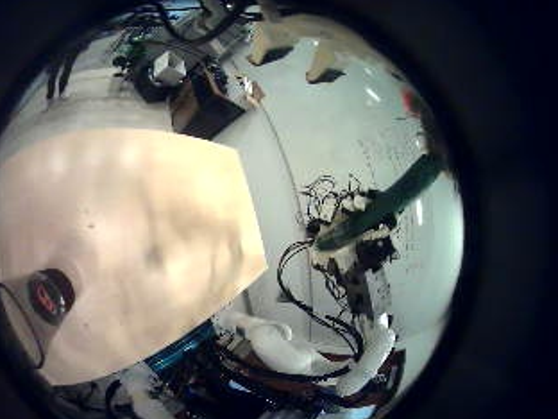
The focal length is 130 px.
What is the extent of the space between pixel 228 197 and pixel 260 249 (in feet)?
1.177

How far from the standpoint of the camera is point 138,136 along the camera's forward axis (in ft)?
0.857

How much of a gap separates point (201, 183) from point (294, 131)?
95.5 cm

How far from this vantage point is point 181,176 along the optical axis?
0.397 metres

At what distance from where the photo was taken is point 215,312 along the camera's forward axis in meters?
0.378

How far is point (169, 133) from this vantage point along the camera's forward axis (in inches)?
14.93

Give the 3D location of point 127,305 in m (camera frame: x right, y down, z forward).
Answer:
(-0.353, 0.236, 0.127)

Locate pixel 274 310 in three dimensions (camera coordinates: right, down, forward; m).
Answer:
(0.037, 1.126, 1.298)

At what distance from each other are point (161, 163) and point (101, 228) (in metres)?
0.290

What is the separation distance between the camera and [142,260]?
0.678 ft

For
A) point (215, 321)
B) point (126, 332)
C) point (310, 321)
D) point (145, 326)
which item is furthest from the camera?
point (310, 321)

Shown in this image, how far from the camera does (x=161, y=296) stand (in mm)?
224

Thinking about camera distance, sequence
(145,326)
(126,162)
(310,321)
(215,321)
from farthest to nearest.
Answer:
(310,321) → (215,321) → (126,162) → (145,326)

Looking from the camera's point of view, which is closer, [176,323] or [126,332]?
[126,332]

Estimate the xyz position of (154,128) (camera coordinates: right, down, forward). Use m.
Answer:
(-1.127, -0.940, 0.879)

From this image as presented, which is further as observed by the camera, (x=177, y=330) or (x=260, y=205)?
(x=260, y=205)

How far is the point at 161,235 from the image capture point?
0.281 metres

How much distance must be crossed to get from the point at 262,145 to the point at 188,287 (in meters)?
1.249

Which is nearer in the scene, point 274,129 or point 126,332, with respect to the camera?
point 126,332

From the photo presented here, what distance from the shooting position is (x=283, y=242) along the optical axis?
1.226 metres

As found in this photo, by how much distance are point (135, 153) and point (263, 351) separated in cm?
73.7

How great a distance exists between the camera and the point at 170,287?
259 millimetres

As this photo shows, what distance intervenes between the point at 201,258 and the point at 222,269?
0.118 m
